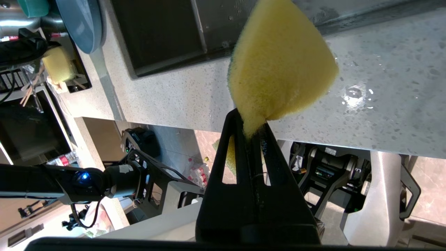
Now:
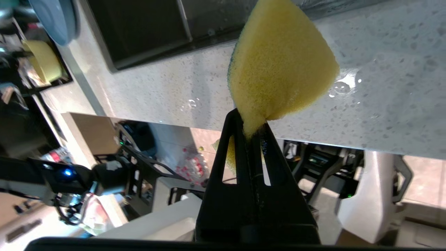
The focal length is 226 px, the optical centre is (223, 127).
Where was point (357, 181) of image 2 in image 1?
[364, 196]
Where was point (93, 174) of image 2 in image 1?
[106, 177]
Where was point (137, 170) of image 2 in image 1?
[148, 174]
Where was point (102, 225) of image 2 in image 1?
[105, 231]
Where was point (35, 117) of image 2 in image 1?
[47, 122]
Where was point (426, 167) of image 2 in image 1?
[434, 184]
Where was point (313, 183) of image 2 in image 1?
[318, 196]
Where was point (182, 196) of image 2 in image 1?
[193, 200]
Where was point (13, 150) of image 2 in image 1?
[25, 152]
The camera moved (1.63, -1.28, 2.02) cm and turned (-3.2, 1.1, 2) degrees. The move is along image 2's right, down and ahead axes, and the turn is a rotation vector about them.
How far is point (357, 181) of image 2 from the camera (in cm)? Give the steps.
In image 1: (364, 196)
Lens distortion: small
Corrected for the turn = (364, 196) rotated by (3.2, -1.1, -2) degrees = (358, 177)
Shift in y = 177 - 181 = -4 px, too small to triangulate
Depth ≈ 91.6 cm
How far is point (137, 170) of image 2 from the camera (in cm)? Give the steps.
In image 1: (148, 174)
Lens distortion: small
Corrected for the turn = (148, 174) rotated by (3.2, -1.1, -2) degrees = (145, 164)
Shift in x = 145 - 137 = 8 px, too small to triangulate
Depth ≈ 61.4 cm
